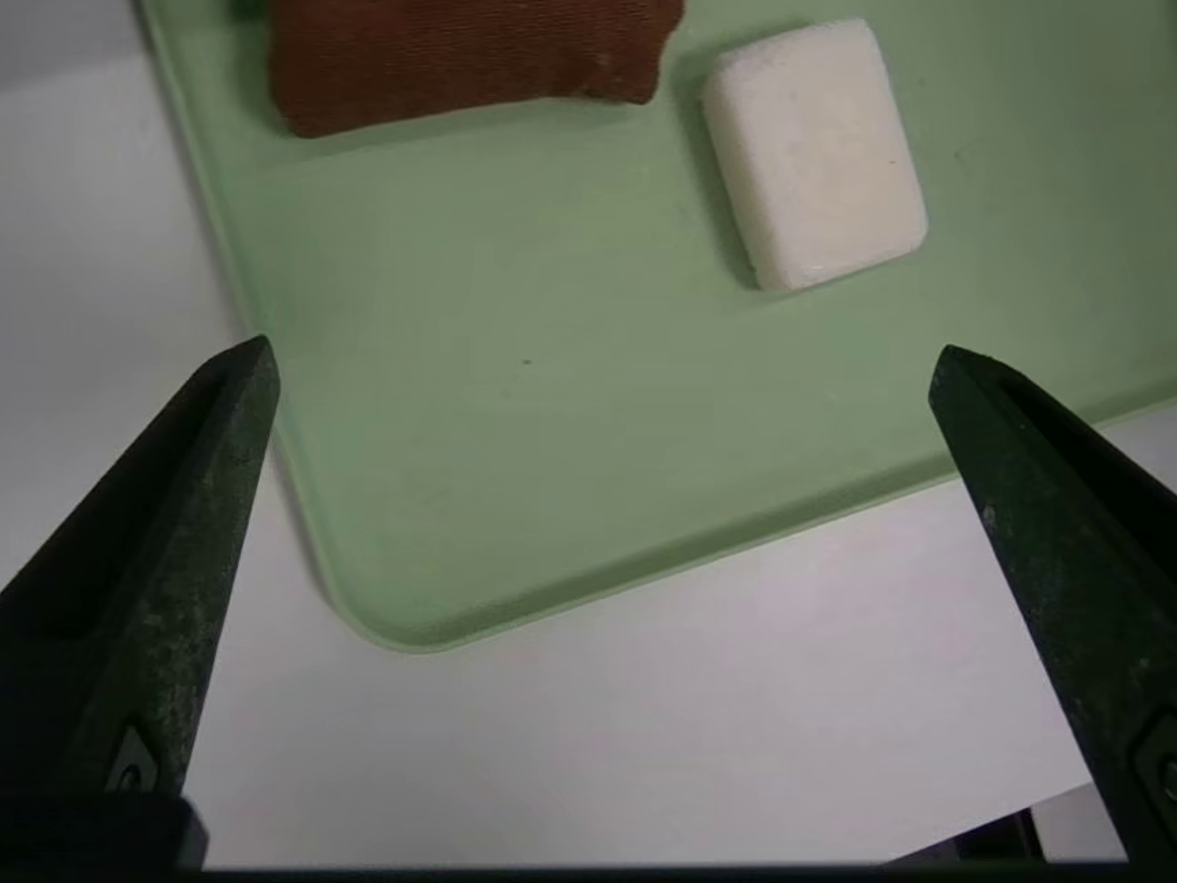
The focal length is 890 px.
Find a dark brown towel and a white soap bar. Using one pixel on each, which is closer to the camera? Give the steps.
Dark brown towel: pixel (457, 3), depth ≈ 25.8 cm
White soap bar: pixel (796, 99), depth ≈ 29.5 cm
Depths: 25.8 < 29.5
Closer to the camera: dark brown towel
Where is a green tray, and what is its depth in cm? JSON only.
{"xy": [577, 416], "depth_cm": 31.7}
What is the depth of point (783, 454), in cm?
32.8
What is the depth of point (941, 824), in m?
0.34
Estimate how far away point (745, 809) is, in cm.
33.2
